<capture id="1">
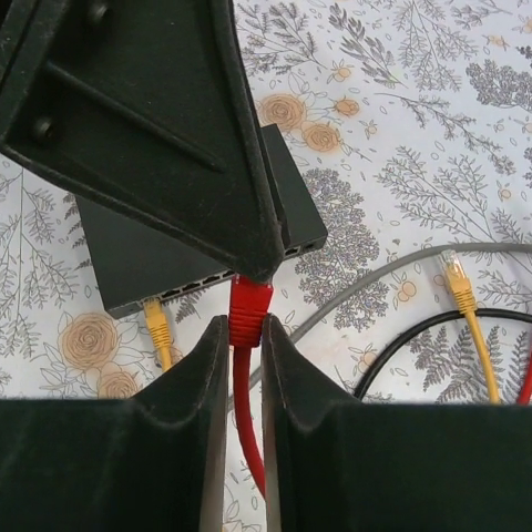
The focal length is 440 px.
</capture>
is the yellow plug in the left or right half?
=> right
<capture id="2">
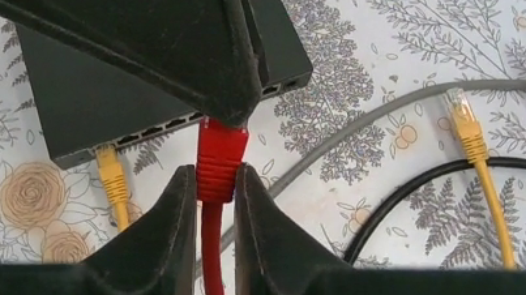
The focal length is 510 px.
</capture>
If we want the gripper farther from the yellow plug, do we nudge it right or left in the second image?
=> left
